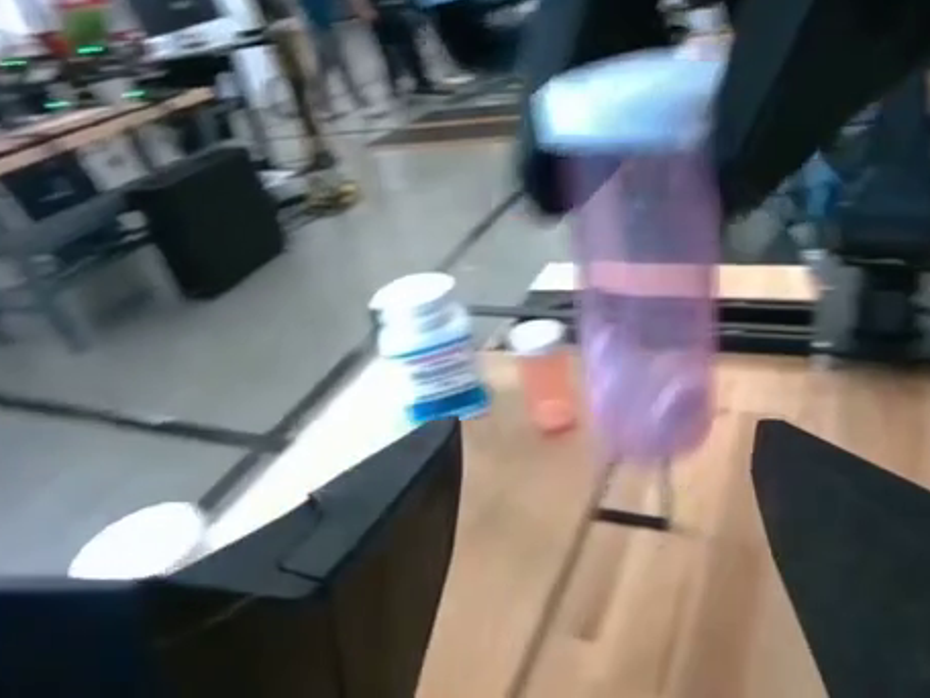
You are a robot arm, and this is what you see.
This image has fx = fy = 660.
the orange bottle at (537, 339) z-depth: 35.2 centimetres.
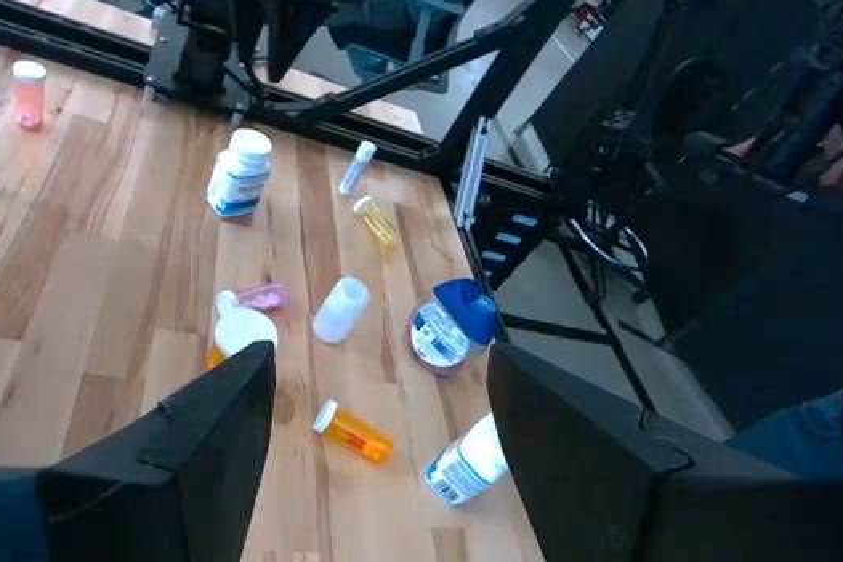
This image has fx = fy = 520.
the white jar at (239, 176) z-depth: 51.0 centimetres.
